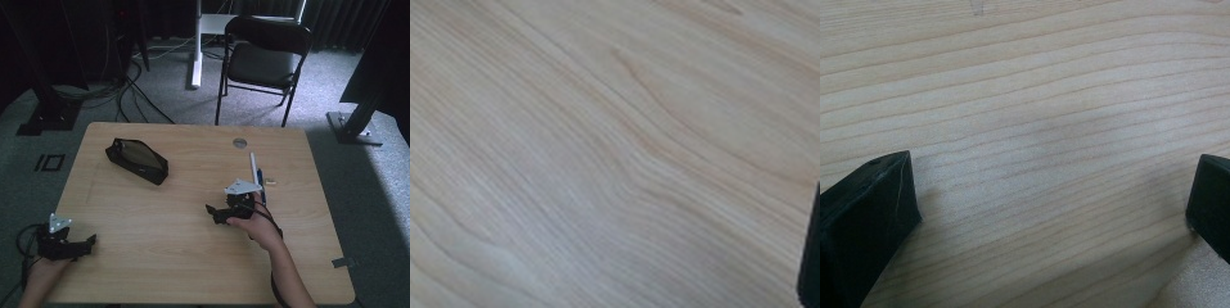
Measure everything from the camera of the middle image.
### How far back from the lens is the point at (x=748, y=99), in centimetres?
21 cm

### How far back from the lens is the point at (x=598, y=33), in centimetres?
23 cm

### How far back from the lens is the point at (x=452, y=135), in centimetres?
19 cm

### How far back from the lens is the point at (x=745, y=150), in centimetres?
19 cm

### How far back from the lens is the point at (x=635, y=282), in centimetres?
16 cm

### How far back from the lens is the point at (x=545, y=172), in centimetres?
18 cm

